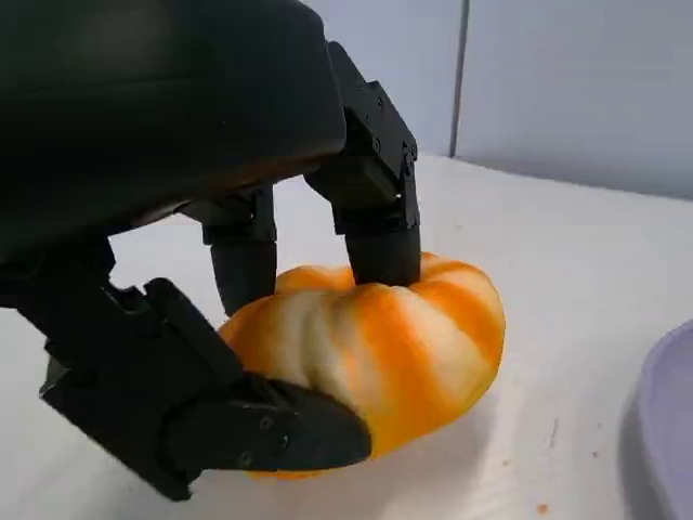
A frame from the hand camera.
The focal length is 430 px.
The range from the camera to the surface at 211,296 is 28 centimeters.
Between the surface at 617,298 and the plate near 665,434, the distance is 11 centimeters.
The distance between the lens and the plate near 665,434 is 18 centimeters.
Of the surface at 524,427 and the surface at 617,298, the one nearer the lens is the surface at 524,427.
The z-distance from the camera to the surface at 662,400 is 18 centimeters.
